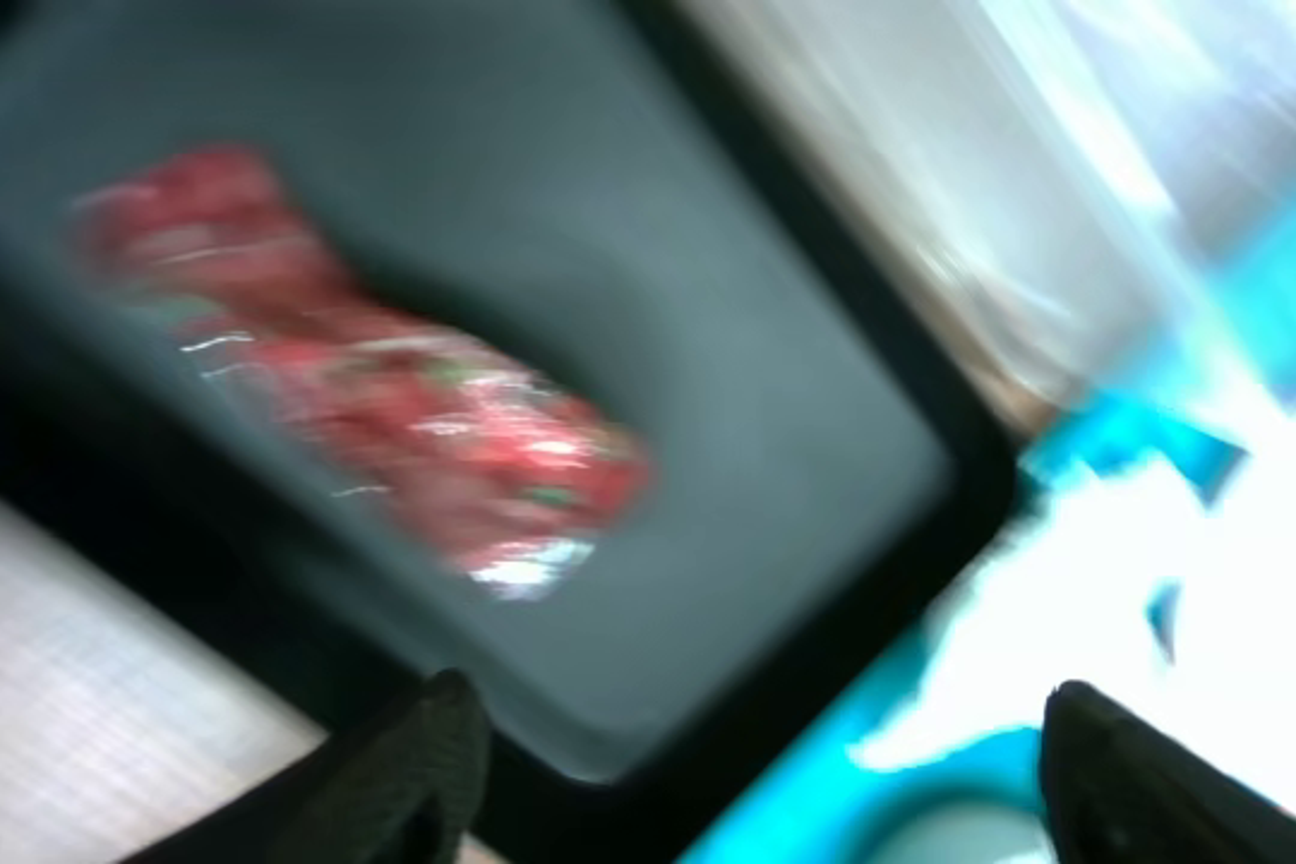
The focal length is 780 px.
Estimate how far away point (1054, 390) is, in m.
0.271
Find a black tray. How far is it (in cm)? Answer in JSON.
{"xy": [562, 200], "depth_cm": 21.5}
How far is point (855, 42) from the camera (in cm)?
22.5
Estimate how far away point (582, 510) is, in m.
0.225
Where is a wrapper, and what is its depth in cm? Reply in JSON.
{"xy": [505, 471], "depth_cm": 20.9}
